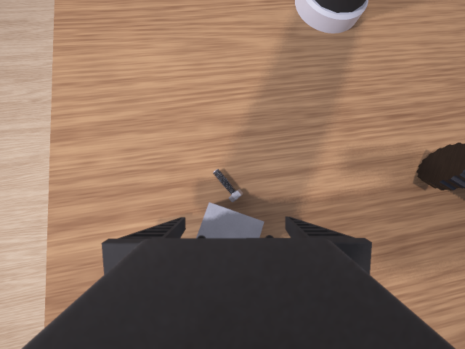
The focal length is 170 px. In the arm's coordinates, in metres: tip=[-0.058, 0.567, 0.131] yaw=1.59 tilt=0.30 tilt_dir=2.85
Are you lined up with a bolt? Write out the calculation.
Bolt: at (227, 185)
Spot straight below the gripper: (231, 220)
Error right in the image ≈ -0.004 m
Error up in the image ≈ 0.033 m
Image right, in the arm's axes = (cos(yaw), sin(yaw)) = (cos(1.59), sin(1.59)) = (-0.019, 1.000)
Image up, in the arm's axes = (-sin(yaw), cos(yaw)) = (-1.000, -0.019)
Move = error right × image right + error up × image up = -0.004 × (-0.019, 1.000) + 0.033 × (-1.000, -0.019) = (-0.033, -0.005) m
Goal = tip + move = (-0.058, 0.567) + (-0.033, -0.005) = (-0.091, 0.562) m
Length of the move = √((-0.033)² + (-0.005)²) = 0.033 m
Lined up (within 0.02 m)? 0.033 ≥ 0.02, so no
